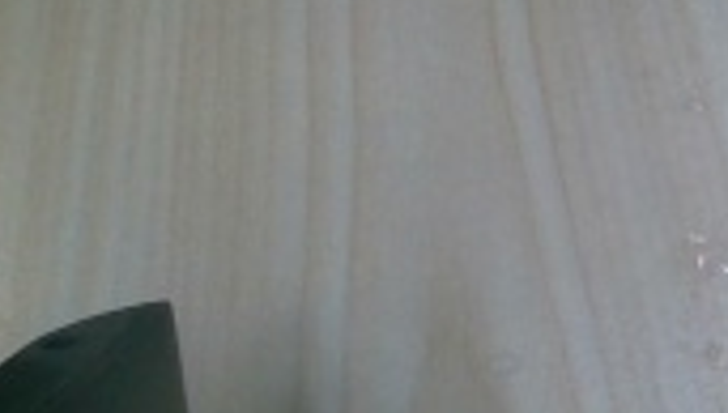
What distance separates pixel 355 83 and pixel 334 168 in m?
0.013

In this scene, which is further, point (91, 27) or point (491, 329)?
point (91, 27)

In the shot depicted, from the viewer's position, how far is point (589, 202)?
11.0cm

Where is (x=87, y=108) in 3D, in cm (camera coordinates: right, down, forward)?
(-3.5, -1.2, 13.1)

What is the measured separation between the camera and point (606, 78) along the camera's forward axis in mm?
119

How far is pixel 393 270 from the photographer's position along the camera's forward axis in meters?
0.110

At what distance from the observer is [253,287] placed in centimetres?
11.2

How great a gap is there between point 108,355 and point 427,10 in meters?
0.073

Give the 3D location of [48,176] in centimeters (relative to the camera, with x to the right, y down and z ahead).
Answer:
(-3.8, -0.3, 12.6)

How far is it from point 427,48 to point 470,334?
4.2 centimetres

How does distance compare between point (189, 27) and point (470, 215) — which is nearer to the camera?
point (470, 215)

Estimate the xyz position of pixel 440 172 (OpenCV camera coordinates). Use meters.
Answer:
(0.010, -0.004, 0.116)

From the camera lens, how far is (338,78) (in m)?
0.127

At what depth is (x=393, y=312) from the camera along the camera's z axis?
0.107 meters

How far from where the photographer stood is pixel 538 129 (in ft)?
0.383

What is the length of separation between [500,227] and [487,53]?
1.06 inches

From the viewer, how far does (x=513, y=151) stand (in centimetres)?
11.6

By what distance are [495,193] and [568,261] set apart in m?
0.013

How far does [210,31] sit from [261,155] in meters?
0.023

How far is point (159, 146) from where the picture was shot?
12.6 centimetres
